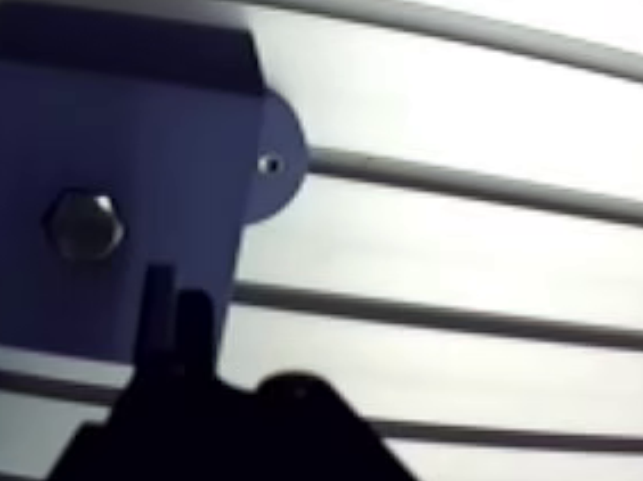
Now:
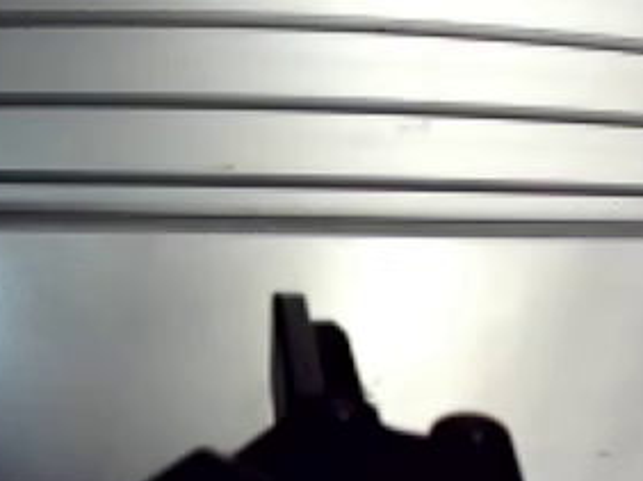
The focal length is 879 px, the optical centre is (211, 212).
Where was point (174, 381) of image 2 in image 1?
out of view
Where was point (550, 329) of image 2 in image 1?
out of view
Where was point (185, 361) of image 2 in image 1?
out of view
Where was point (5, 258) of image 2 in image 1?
out of view
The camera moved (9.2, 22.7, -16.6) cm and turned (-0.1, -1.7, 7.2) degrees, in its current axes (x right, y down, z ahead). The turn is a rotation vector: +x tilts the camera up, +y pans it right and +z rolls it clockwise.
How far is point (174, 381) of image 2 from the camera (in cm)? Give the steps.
Same point in image 1: out of view, so can't triangulate
Depth by eye ≈ 58.6 cm
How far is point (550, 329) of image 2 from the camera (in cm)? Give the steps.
Same point in image 1: out of view, so can't triangulate
Depth by eye ≈ 57.8 cm
